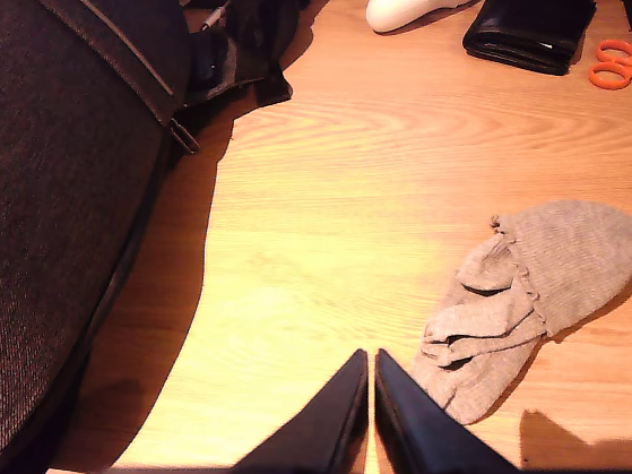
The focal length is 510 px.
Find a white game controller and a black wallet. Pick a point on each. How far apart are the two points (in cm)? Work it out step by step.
White game controller: at (396, 5), depth ≈ 44.8 cm
Black wallet: at (529, 25), depth ≈ 41.9 cm
Offset across the image ≈ 11.1 cm
Depth offset = 44.8 - 41.9 = 2.9 cm
Straight-line distance = √(offset across the image² + depth offset²) = √(11.1² + 2.9²) = 11.5 cm
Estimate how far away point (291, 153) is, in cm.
41.4
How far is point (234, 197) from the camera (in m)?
0.40
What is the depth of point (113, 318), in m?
0.35
